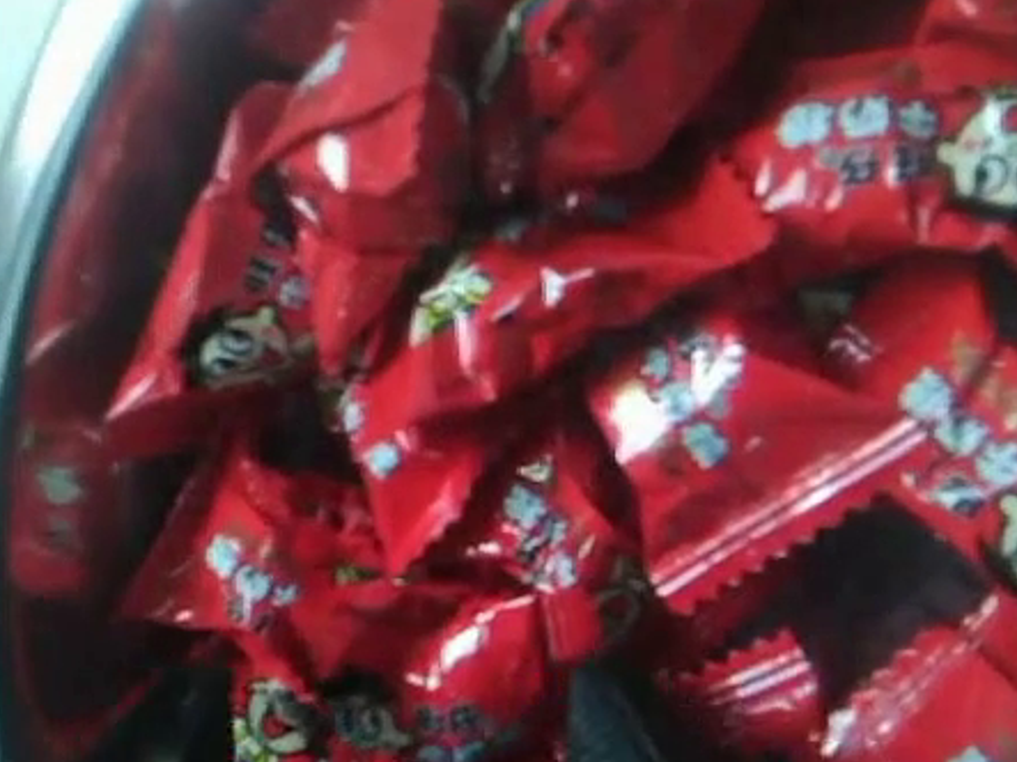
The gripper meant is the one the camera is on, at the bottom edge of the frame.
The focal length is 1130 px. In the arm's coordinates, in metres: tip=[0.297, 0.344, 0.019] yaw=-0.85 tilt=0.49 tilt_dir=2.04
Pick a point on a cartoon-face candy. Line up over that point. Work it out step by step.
Cartoon-face candy: pixel (1004, 161)
Where the gripper would land: (432, 707)
Offset right in the image ≈ 0.049 m
Offset up in the image ≈ 0.061 m
Image right, in the arm's axes = (cos(yaw), sin(yaw)) = (cos(-0.85), sin(-0.85)) = (0.660, -0.751)
Image up, in the arm's axes = (-sin(yaw), cos(yaw)) = (0.751, 0.660)
Move = offset right × image right + offset up × image up = 0.049 × (0.660, -0.751) + 0.061 × (0.751, 0.660) = (0.078, 0.003) m
Target = tip + move = (0.297, 0.344) + (0.078, 0.003) = (0.375, 0.347) m
Distance to move = √(0.078² + 0.003²) = 0.078 m
Already lined up (within 0.02 m)? 0.078 ≥ 0.02, so no
